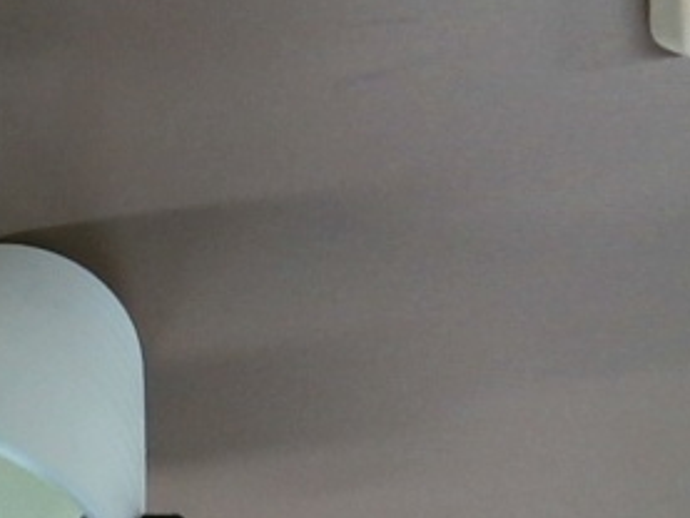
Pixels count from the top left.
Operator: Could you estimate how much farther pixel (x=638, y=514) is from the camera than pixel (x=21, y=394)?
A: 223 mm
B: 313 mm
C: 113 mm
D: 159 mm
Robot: C
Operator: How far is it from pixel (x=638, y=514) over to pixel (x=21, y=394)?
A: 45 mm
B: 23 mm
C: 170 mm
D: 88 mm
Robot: C
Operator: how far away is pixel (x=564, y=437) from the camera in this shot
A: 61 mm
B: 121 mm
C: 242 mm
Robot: C
